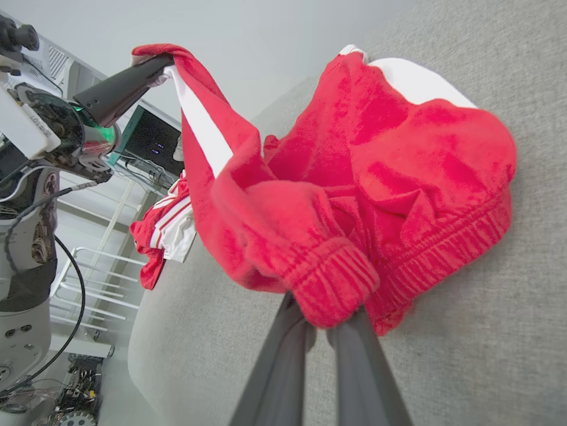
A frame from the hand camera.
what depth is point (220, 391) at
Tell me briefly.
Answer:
Point (220, 391) lies at roughly 23.1 centimetres from the camera.
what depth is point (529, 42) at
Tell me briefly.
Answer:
Point (529, 42) lies at roughly 16.6 centimetres from the camera.
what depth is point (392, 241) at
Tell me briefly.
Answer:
Point (392, 241) lies at roughly 13.6 centimetres from the camera.
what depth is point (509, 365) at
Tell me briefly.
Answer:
Point (509, 365) lies at roughly 9.9 centimetres from the camera.
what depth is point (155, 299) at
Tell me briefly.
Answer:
Point (155, 299) lies at roughly 47.8 centimetres from the camera.
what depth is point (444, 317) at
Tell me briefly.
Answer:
Point (444, 317) lies at roughly 12.6 centimetres from the camera.
